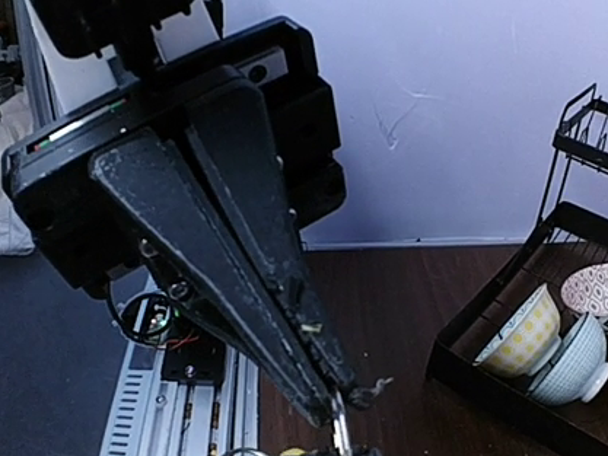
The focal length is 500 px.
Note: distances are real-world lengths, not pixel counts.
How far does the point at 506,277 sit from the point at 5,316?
659 millimetres

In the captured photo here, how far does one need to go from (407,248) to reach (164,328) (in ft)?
1.193

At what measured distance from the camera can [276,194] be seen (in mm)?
110

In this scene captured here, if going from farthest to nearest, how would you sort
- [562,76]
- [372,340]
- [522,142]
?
[522,142] > [562,76] > [372,340]

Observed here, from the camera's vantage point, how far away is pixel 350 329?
588 mm

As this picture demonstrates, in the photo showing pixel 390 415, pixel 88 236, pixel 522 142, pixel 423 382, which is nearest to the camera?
pixel 88 236

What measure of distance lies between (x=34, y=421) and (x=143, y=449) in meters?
0.131

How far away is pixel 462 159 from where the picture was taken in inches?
28.29

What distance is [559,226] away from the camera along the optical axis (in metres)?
0.711

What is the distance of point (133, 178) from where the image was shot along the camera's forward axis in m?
0.110

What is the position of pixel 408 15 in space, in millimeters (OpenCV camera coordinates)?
(136, -280, 600)

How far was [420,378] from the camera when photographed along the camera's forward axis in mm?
526

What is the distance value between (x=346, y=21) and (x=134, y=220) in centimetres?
57.4

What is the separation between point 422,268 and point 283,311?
0.607m

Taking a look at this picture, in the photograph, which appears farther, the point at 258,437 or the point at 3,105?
the point at 3,105

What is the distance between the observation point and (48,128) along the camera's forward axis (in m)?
0.128

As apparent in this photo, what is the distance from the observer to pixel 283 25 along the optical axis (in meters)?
0.143

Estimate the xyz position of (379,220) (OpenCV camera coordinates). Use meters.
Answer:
(0.119, -0.011, 0.776)

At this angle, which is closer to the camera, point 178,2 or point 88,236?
point 178,2

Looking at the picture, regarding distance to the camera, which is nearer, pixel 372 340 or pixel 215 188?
pixel 215 188

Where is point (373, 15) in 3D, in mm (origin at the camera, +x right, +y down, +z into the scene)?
(89, -277, 601)

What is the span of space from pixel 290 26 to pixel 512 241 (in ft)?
2.439

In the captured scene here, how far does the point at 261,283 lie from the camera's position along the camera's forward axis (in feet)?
0.336
